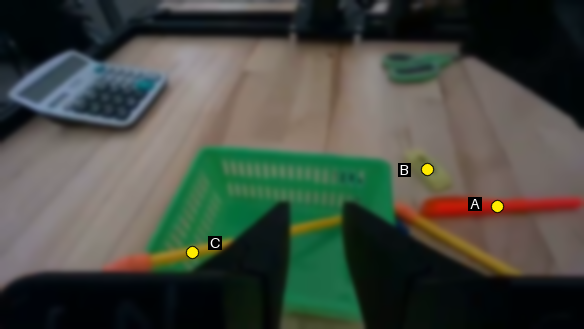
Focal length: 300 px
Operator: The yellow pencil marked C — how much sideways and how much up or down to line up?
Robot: Left: 2.9 inches, down: 2.2 inches
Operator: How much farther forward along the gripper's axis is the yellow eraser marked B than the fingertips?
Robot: 6.5 inches
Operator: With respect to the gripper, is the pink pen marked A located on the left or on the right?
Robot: Right
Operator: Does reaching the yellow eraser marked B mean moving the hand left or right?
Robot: Right
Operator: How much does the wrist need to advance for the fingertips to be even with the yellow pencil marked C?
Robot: 2.2 inches
